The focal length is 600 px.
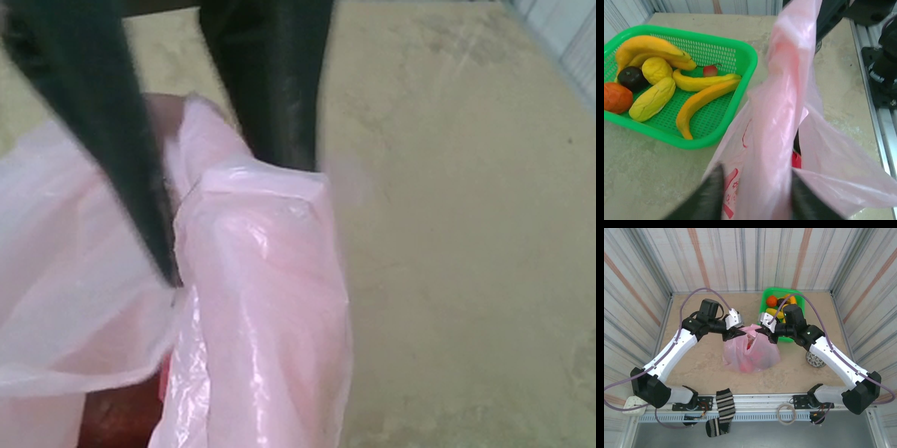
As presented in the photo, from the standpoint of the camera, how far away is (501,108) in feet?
2.088

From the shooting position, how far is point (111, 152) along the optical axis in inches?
4.34

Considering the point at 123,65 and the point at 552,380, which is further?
the point at 552,380

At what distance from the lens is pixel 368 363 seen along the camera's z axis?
0.417 m

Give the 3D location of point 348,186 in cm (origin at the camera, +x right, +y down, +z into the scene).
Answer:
(4.3, -3.2, 52.1)

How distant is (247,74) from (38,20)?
0.043m

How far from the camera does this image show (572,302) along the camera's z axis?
489mm

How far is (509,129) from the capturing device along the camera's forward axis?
616 mm

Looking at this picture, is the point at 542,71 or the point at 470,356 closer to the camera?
the point at 470,356

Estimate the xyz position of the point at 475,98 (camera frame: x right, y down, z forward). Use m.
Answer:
(0.185, -0.132, 0.639)

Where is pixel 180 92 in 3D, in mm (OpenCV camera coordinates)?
(-110, -122, 557)

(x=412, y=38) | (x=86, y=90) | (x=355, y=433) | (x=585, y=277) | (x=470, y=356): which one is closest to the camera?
(x=86, y=90)

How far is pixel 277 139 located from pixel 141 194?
0.102ft

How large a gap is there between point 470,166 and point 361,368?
0.813ft

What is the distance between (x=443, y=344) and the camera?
1.441 ft

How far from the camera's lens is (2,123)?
492mm

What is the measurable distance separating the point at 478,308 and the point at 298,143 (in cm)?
37.5

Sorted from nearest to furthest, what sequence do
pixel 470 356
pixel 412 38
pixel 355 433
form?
pixel 355 433
pixel 470 356
pixel 412 38

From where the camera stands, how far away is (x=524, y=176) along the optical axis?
22.64 inches

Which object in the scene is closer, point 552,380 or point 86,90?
point 86,90

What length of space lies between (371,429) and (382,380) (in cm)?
3.7

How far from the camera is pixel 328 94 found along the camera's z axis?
1.956ft

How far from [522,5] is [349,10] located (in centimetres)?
25.7
